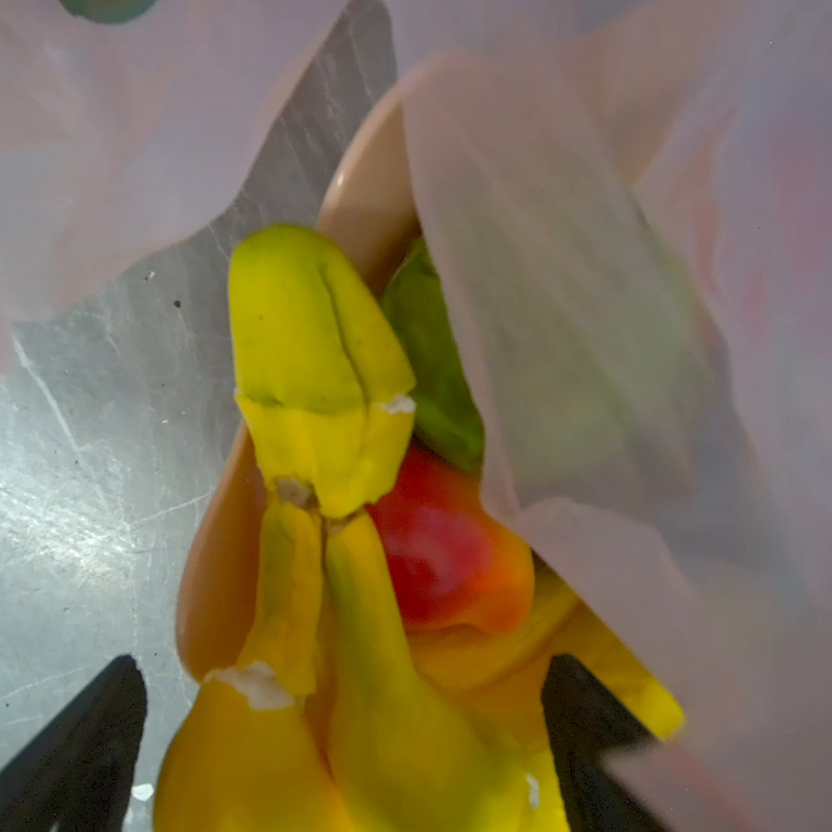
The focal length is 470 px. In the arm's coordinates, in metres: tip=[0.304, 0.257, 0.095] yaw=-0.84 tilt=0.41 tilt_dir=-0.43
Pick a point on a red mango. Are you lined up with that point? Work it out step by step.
Red mango: at (463, 573)
Going straight down, the gripper lands at: (345, 680)
Error right in the image ≈ 0.031 m
Error up in the image ≈ 0.012 m
Image right, in the arm's axes = (cos(yaw), sin(yaw)) = (cos(-0.84), sin(-0.84)) = (0.667, -0.745)
Image up, in the arm's axes = (-sin(yaw), cos(yaw)) = (0.745, 0.667)
Move = error right × image right + error up × image up = 0.031 × (0.667, -0.745) + 0.012 × (0.745, 0.667) = (0.030, -0.015) m
Target = tip + move = (0.304, 0.257) + (0.030, -0.015) = (0.334, 0.242) m
Length of the move = √(0.030² + (-0.015)²) = 0.034 m
Lined up (within 0.02 m)? 0.034 ≥ 0.02, so no
